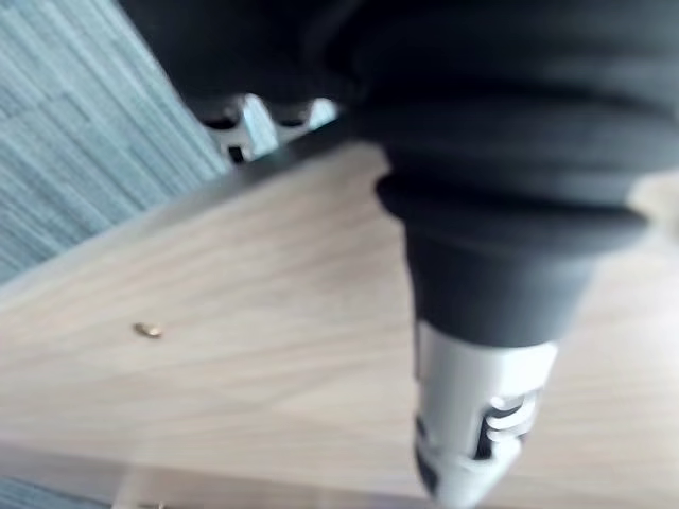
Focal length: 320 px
Prompt: Between the open door located at column 211, row 318 and pixel column 625, row 62, which is at greater depth?
Response: The open door located at column 211, row 318.

Prompt: depth of pixel column 546, row 130
Response: 4.0 cm.

Prompt: distance camera pixel column 254, row 358
Response: 14.4 cm.

Prompt: Compute the depth of pixel column 173, row 81 in camera coordinates.
Response: 6.6 cm.

Prompt: What's the z-distance of pixel column 206, row 265 from the camera?
Response: 10.6 cm.

Prompt: Is pixel column 345, row 296 less than 20 cm out from the lens?
Response: Yes.

Prompt: what depth is pixel column 656, row 338 at
Response: 11.6 cm.

